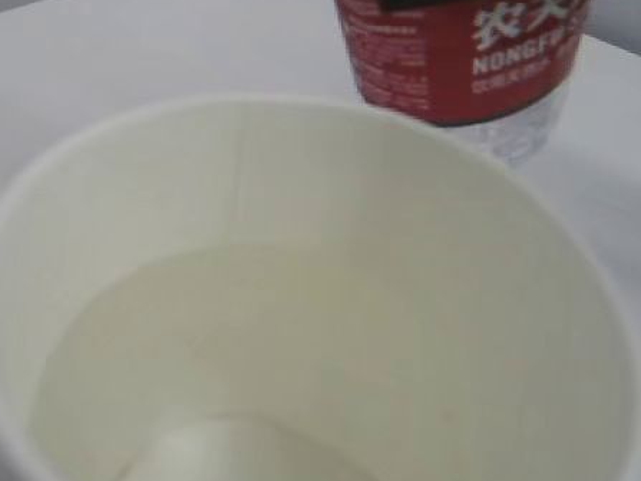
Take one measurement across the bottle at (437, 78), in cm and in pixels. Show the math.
True size ≈ 5.4 cm
Edge pixels: (356, 78), (565, 78)
Size in pixels = 565 − 356 = 209 px
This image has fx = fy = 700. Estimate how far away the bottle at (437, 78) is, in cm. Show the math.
Depth = focal length × true size / size in pixels = 700 × 5.4 / 209 = 18.1 cm
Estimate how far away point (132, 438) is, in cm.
14.2
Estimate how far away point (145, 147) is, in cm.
10.0
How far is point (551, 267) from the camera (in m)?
0.089
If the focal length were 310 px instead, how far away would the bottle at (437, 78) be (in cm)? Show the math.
Depth = focal length × true size / size in pixels = 310 × 5.4 / 209 = 8.0 cm
